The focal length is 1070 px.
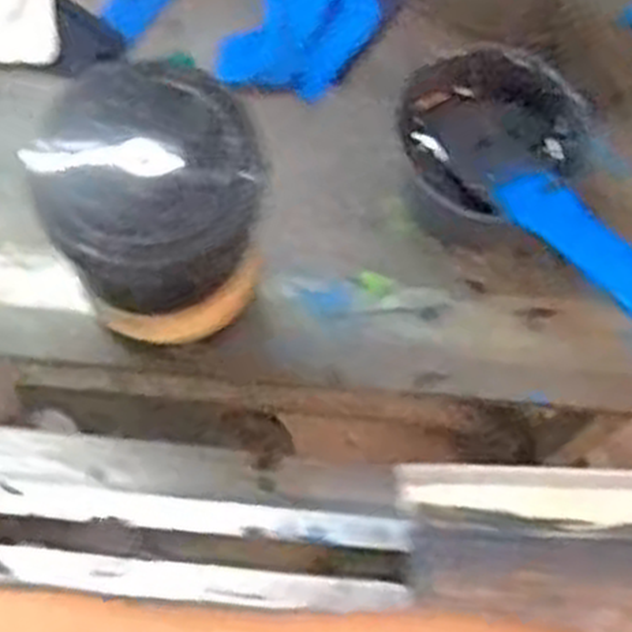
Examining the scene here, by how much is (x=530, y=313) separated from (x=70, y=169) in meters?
0.30

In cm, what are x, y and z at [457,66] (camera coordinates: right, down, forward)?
(8.6, -15.1, 63.4)

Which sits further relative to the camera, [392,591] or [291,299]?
[291,299]

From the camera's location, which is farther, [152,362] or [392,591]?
[152,362]

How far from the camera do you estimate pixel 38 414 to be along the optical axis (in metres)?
0.64

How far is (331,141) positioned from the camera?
0.68m

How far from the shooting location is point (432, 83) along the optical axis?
0.64 metres

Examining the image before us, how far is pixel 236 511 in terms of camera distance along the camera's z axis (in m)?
0.58

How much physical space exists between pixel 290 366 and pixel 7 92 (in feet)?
0.84

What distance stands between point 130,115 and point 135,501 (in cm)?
20.8

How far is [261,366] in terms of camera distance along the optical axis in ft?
2.08

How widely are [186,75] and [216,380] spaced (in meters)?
0.19

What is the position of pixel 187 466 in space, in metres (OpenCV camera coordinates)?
(-0.073, 0.083, 0.614)

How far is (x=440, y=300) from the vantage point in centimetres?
64.2

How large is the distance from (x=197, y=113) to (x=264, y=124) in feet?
0.54

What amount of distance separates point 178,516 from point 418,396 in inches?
6.10

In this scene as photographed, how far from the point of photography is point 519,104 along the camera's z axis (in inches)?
24.96

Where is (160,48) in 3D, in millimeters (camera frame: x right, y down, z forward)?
(-101, -174, 677)

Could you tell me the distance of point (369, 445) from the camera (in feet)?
2.07

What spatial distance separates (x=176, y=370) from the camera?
0.63m
